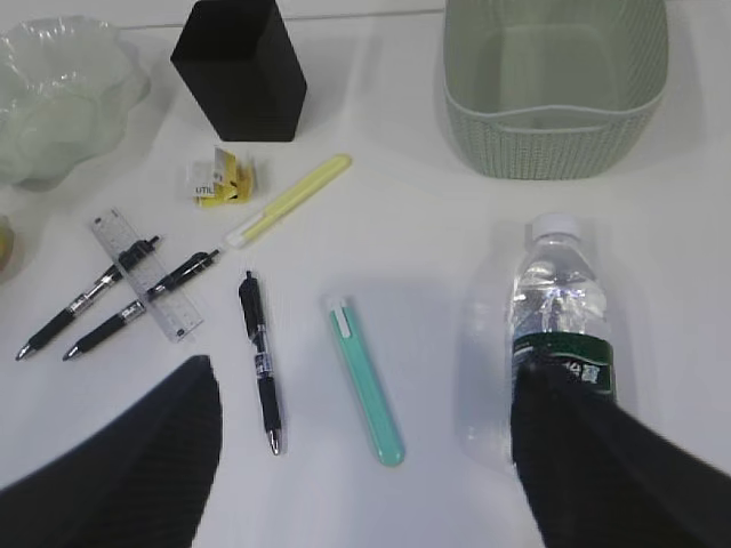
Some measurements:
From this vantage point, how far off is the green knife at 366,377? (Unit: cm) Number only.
39.2
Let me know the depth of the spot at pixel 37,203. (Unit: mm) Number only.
544
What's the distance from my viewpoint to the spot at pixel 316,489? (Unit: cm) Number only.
37.2
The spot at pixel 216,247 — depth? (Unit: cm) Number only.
48.1
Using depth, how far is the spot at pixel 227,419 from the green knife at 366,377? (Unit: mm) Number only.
106
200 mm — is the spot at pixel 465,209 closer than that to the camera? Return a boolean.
False
